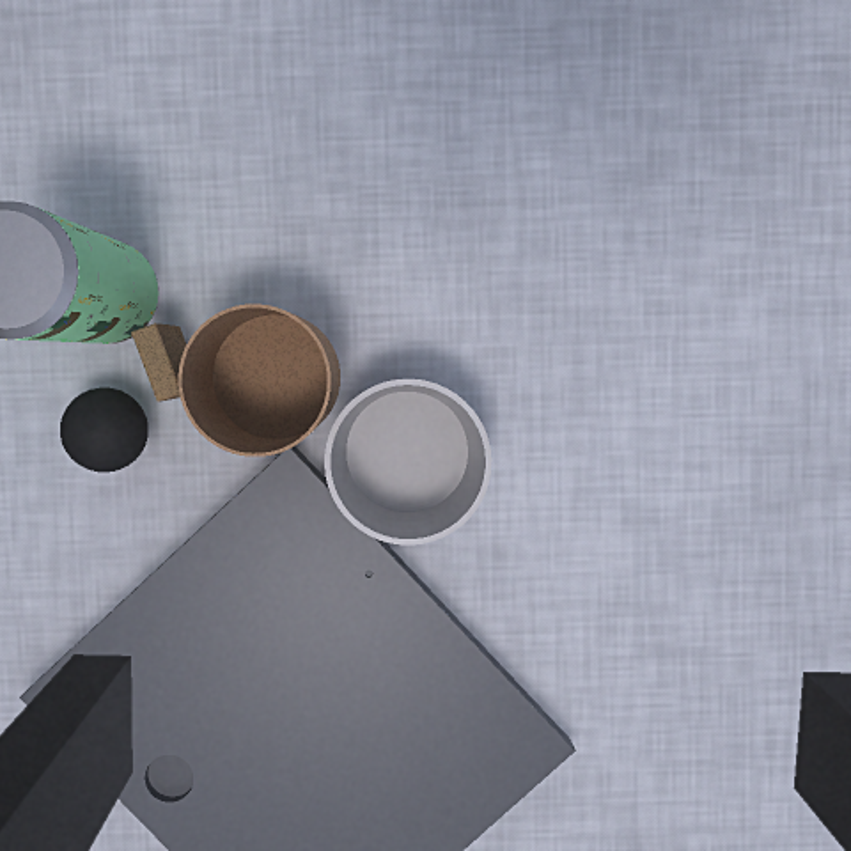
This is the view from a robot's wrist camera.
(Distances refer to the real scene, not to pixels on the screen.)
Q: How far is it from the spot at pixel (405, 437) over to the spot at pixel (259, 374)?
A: about 82 millimetres
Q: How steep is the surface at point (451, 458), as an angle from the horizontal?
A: about 0 degrees
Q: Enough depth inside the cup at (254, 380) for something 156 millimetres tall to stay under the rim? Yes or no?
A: no
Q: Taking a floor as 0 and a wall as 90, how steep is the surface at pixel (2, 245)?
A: about 0 degrees
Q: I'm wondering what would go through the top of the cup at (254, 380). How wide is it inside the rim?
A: about 65 millimetres
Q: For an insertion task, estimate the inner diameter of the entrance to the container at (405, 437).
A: about 73 millimetres
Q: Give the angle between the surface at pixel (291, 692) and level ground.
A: about 0 degrees
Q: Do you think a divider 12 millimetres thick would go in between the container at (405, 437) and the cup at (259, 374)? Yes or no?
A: no
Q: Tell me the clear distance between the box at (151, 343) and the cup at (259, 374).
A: about 5 millimetres
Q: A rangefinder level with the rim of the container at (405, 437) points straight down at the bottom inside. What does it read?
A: about 49 millimetres
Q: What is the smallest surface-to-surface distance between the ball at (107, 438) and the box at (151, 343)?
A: about 16 millimetres
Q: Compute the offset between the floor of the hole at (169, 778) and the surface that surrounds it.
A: about 6 millimetres
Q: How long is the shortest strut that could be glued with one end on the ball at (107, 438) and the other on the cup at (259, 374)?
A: about 33 millimetres
